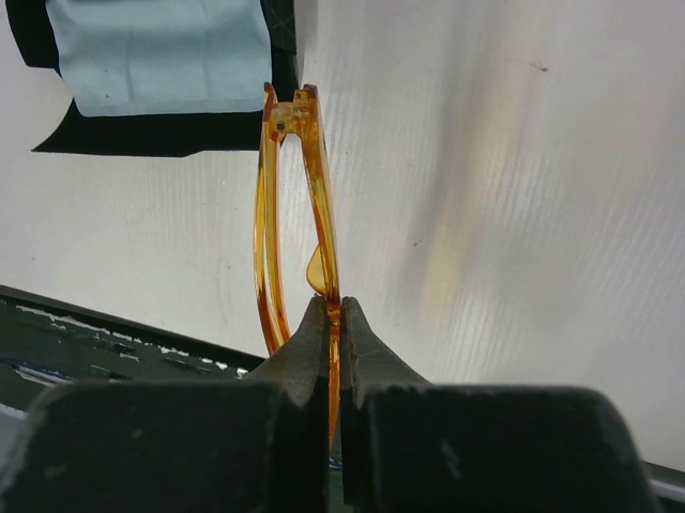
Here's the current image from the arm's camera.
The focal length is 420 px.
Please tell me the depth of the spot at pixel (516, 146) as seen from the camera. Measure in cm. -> 21.4 cm.
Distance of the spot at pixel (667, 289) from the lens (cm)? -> 21.6 cm.
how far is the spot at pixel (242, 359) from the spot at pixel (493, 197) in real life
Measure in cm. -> 20.6 cm.
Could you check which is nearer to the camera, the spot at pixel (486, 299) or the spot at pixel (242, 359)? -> The spot at pixel (486, 299).
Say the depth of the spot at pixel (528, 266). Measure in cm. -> 23.2 cm.
